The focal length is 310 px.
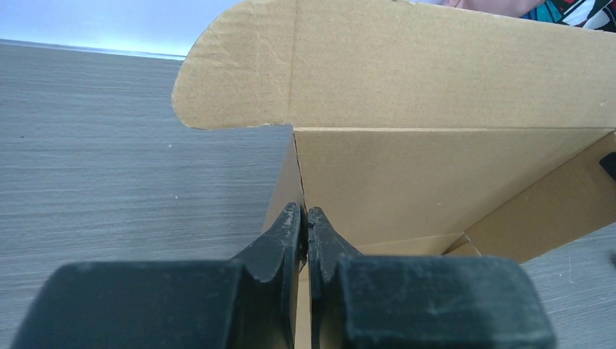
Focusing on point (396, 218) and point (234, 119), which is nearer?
point (234, 119)

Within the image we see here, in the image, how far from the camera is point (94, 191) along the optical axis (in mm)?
342

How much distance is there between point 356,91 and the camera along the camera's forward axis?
14.2 centimetres

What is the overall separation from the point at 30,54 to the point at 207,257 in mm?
359

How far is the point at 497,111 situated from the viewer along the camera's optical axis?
6.89 inches

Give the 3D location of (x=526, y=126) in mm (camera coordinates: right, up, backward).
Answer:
(132, 30, -187)

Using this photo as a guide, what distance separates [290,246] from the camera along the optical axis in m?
0.095

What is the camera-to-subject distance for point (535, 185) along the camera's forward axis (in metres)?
0.273

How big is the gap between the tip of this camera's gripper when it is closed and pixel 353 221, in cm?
11.0

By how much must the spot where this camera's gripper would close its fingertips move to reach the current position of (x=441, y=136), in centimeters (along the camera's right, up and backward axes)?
(7.7, 4.0, -2.5)

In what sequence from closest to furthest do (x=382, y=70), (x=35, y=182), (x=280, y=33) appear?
(x=280, y=33) < (x=382, y=70) < (x=35, y=182)

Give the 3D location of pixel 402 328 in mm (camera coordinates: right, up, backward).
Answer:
(9, -14, -29)

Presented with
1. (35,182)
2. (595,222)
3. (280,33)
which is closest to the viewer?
(280,33)

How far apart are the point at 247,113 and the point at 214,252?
0.252 metres

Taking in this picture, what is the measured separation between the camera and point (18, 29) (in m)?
0.416

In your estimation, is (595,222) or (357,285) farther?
(595,222)

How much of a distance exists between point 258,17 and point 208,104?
3.7 centimetres

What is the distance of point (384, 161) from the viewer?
18.4 cm

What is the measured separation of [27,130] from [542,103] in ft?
1.609

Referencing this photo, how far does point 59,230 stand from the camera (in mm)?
314

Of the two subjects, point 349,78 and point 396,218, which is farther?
point 396,218

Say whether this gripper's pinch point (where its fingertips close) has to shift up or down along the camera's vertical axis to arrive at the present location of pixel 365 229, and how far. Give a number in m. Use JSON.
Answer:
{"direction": "down", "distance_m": 0.028}

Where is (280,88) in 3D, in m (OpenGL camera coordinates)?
(-0.011, 0.036, -0.130)

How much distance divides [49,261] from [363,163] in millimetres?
317

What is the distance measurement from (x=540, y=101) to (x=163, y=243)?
1.141ft

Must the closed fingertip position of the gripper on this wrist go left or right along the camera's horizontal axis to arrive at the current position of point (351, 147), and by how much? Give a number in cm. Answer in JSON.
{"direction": "right", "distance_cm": 2.5}

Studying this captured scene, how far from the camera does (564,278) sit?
1.479 ft
